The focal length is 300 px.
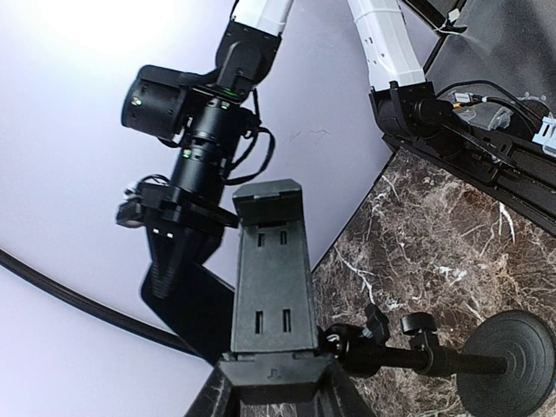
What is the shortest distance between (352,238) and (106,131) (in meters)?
0.531

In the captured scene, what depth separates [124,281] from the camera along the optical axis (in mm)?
680

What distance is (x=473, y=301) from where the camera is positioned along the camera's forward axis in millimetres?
269

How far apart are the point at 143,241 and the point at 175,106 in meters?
0.455

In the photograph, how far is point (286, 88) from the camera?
532mm

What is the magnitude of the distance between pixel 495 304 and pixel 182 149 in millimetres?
357

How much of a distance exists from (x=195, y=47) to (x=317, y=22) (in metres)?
0.233

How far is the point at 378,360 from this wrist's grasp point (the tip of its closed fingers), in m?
0.066

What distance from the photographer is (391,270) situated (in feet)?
1.364

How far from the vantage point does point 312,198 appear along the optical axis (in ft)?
2.074

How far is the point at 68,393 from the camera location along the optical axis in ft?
1.506

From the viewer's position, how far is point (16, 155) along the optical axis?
0.516 metres

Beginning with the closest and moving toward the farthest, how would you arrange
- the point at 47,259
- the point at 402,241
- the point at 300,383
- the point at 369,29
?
the point at 300,383, the point at 369,29, the point at 402,241, the point at 47,259

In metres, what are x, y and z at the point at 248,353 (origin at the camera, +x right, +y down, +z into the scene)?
(-0.007, 0.043, 0.082)

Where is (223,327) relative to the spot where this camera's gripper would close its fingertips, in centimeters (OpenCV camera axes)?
(-4.1, 4.3, 13.9)

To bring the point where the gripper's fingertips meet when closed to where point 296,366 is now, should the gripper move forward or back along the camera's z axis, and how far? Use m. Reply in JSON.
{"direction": "back", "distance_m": 0.020}

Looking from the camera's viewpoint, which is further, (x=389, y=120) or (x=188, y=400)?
(x=188, y=400)

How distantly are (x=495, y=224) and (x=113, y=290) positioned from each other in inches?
32.09

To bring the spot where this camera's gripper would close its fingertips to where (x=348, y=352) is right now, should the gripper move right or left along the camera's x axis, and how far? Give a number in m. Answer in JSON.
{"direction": "right", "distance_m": 0.033}

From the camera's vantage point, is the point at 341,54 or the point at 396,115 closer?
the point at 396,115

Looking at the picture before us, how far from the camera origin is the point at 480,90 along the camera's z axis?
0.357 m

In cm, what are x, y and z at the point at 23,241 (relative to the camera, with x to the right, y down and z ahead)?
(-66.4, 8.4, 60.7)

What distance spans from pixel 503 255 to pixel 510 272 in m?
0.022

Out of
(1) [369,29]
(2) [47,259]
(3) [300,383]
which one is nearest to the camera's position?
(3) [300,383]

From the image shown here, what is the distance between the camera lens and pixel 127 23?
1.450 feet

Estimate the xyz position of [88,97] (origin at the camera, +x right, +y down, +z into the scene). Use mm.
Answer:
(-367, -225, 493)
